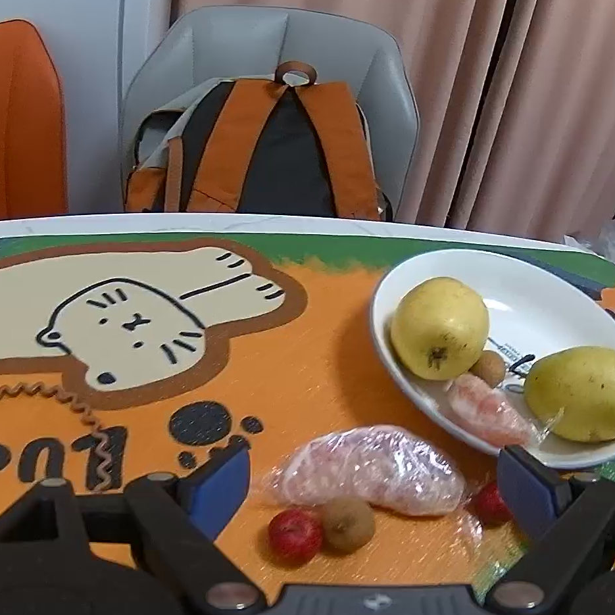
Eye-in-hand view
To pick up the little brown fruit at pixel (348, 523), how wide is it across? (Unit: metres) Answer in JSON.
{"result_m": 0.026}

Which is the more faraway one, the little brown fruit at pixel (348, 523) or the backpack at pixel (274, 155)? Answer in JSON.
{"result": "backpack"}

